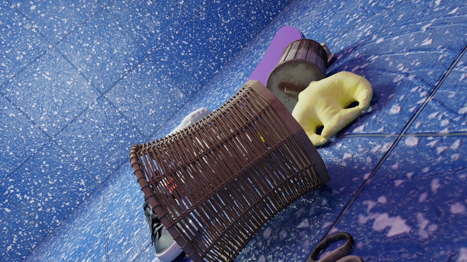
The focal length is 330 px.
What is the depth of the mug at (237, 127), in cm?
82.9
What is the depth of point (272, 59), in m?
0.93
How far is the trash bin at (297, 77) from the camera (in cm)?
78.4
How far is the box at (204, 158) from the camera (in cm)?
88.0
